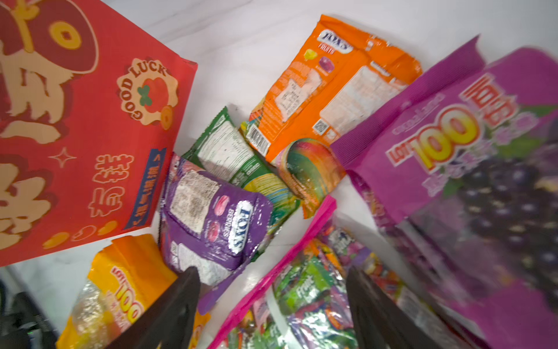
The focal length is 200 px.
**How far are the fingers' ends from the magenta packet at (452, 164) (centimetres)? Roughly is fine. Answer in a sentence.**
Measured at the fingertips, my distance to the magenta packet at (452, 164) is 14cm.

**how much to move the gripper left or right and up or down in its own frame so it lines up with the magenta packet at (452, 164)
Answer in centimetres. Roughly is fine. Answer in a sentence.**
To center the magenta packet at (452, 164) on the tool axis, the gripper moves 12cm to the right and 3cm up.

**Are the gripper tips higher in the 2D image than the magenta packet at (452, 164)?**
No.

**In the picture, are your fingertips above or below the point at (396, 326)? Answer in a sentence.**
In the picture, the fingertips are above the point at (396, 326).

